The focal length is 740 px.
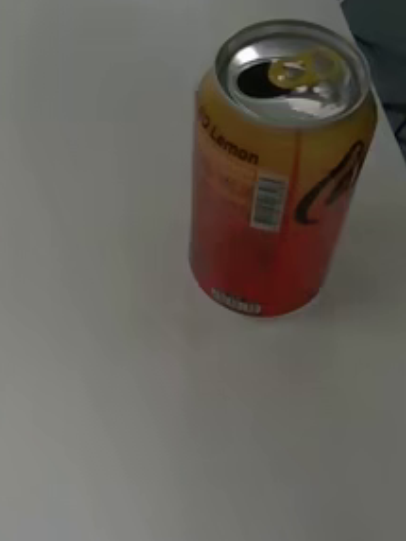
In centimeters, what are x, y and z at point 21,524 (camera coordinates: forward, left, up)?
(28.8, 7.1, -9.9)

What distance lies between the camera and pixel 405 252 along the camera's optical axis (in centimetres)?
36.7

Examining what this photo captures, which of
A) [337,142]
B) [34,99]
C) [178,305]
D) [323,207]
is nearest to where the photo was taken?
[337,142]

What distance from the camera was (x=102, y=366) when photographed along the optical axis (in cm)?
32.6

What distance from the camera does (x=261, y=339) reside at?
0.34 meters

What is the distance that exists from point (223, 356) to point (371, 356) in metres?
0.07

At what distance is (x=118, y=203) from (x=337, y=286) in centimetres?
11.6

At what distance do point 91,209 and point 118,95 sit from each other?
82 mm

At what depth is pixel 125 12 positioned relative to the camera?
460 millimetres

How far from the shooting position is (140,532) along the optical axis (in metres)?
0.29

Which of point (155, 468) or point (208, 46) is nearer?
point (155, 468)

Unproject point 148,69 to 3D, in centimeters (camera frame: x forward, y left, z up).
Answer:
(43.2, 3.2, 11.8)

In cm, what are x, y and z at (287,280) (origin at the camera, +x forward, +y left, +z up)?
(31.3, -3.5, -0.4)

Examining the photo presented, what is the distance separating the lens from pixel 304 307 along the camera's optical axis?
0.35 meters

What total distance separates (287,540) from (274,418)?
0.161ft

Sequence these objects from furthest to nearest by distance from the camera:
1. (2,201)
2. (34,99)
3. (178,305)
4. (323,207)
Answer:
1. (34,99)
2. (2,201)
3. (178,305)
4. (323,207)

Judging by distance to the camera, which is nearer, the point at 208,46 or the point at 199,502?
the point at 199,502

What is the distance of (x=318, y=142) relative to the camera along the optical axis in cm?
24.8

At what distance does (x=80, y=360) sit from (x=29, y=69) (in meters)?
0.19

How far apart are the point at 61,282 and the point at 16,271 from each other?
0.02 metres

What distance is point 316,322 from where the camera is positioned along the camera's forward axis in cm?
34.3

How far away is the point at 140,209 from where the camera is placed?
375mm

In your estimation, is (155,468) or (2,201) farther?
(2,201)
